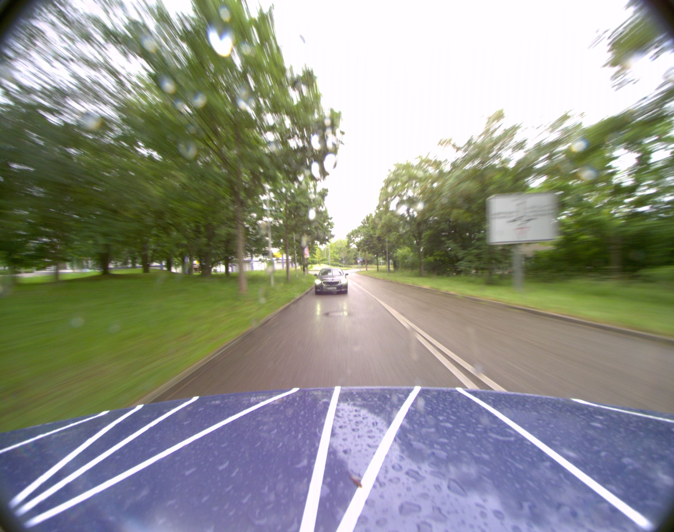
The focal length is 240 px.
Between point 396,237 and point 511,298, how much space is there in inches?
782

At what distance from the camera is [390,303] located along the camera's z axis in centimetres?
974

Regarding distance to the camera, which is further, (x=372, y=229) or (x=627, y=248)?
(x=372, y=229)

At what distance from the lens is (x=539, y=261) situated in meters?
20.8

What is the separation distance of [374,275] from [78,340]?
29032mm

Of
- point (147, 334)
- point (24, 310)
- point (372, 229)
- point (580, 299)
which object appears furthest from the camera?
point (372, 229)

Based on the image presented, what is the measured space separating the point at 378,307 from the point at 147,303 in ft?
26.0

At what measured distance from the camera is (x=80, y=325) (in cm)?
550

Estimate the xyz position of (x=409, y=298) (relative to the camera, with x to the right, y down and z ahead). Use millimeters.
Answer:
(3307, 1400, 11043)

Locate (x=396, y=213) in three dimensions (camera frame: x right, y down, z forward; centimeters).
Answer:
(571, -539, 2314)

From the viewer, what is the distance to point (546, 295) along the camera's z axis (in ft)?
28.8

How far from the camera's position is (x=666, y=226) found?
43.5ft

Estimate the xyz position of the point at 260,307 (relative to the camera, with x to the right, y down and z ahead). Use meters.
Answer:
(-2.93, 1.46, 8.96)

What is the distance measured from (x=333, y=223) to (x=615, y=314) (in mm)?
24868

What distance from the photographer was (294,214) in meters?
19.2

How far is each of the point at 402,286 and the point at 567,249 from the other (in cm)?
1482

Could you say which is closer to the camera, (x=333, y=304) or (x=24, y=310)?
(x=24, y=310)

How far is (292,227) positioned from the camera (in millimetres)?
22437

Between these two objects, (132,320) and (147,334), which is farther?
(132,320)

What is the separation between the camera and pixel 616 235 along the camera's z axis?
1516 centimetres

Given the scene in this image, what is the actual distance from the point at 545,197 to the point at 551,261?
1415 cm

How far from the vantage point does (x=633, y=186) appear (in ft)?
44.8

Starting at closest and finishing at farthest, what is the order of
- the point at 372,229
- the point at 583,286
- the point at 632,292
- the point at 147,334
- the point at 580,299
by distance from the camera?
the point at 147,334, the point at 580,299, the point at 632,292, the point at 583,286, the point at 372,229
